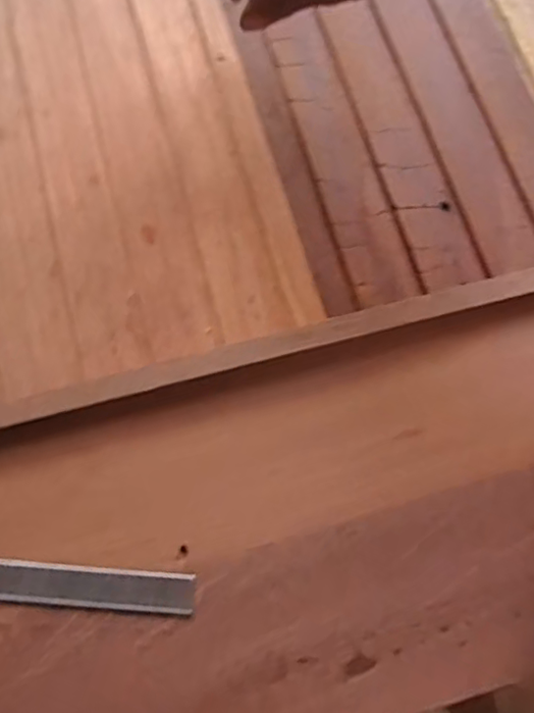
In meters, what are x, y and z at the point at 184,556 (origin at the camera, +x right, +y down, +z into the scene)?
(-0.052, 0.117, 0.378)

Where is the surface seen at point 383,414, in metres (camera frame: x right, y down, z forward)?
(0.073, 0.034, 0.409)

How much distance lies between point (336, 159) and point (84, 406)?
0.254 meters

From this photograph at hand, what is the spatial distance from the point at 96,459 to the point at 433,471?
214 millimetres

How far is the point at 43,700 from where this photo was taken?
1.164 ft

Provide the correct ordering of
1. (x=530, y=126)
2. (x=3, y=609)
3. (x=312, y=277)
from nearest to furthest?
1. (x=3, y=609)
2. (x=312, y=277)
3. (x=530, y=126)

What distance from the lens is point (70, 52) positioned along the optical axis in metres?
0.424

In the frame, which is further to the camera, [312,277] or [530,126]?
[530,126]

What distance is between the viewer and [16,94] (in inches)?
16.25

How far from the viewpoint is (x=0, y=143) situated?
1.319 ft

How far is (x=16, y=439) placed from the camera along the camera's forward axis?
367mm

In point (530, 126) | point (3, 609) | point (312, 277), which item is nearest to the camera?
point (3, 609)

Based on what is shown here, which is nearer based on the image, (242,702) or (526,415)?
(242,702)

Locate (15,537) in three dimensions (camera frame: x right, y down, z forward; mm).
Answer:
(-152, 107, 363)

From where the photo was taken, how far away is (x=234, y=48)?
0.438m

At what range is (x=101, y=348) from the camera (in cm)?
39.0

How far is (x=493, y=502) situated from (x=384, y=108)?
0.941ft

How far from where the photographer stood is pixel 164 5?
43.7 centimetres

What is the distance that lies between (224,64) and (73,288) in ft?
0.695

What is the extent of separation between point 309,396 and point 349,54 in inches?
10.72

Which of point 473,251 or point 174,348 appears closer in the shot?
point 174,348

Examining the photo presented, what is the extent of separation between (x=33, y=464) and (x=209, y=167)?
237 millimetres

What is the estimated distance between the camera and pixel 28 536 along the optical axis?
1.196 ft
